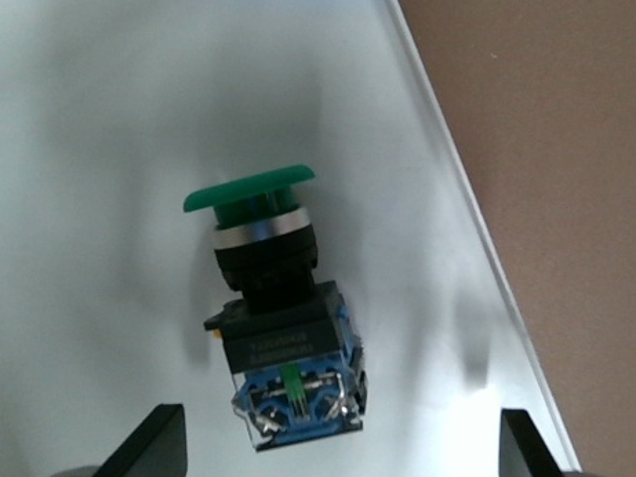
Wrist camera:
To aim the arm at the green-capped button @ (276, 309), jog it 0.02 m to the left and 0.04 m up.
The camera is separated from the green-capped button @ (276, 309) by 0.15 m.
